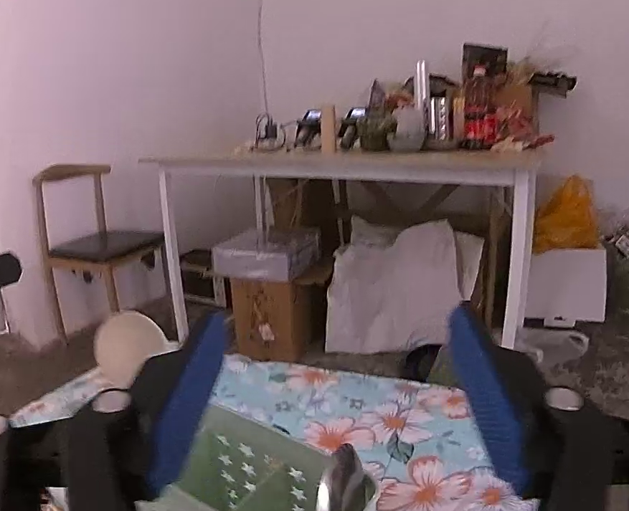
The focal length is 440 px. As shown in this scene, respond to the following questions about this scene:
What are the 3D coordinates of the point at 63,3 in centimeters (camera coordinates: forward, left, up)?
(143.1, 109.3, 103.2)

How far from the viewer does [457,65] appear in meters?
1.971

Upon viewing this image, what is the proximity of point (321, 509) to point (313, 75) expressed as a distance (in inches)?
99.32

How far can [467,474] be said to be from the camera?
32.1cm

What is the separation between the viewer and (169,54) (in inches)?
77.95

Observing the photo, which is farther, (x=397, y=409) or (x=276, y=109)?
(x=276, y=109)

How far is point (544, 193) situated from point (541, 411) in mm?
2120

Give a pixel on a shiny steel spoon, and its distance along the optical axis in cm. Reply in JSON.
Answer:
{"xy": [339, 485], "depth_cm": 16.0}

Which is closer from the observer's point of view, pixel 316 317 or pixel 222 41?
pixel 316 317

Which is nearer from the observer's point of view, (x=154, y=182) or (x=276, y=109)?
(x=154, y=182)

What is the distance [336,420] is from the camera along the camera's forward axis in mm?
406

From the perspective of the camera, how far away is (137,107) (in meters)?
1.876

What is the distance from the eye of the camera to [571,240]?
5.187 ft

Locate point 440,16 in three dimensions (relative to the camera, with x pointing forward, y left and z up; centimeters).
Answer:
(195.1, -64.3, 120.8)

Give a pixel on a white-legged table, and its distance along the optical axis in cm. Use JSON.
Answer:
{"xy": [339, 166], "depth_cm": 105.9}

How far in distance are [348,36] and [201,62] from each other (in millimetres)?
825

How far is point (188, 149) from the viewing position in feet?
7.198

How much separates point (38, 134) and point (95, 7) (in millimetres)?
632

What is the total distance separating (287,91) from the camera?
2.523 m
